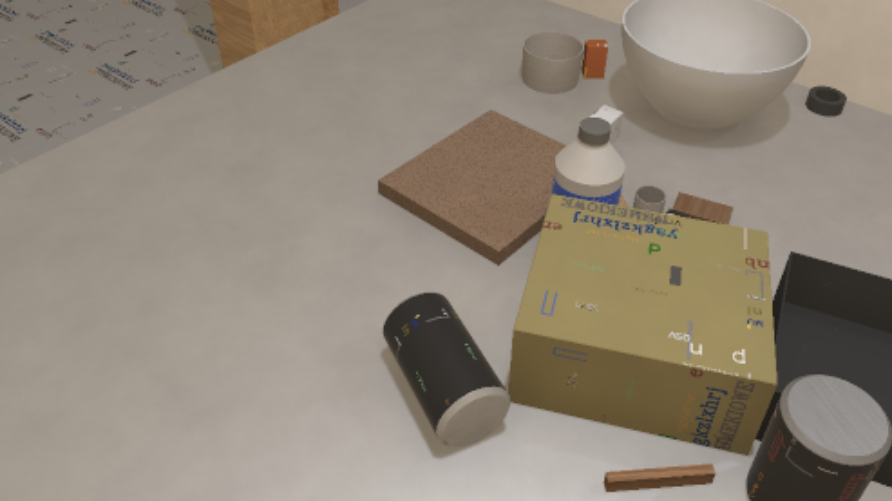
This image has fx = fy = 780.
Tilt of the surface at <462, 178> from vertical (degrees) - 90°
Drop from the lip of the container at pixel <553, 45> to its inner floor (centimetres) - 5 centimeters
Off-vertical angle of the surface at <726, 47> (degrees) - 30°
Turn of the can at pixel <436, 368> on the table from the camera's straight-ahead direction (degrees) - 25°
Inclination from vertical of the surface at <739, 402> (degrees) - 0°
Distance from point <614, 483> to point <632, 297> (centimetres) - 15 centimeters
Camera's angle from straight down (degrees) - 47°
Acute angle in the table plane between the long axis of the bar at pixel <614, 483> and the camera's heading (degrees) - 86°
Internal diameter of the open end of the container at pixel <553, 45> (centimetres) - 8 centimeters
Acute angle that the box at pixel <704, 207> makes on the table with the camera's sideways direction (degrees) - 26°
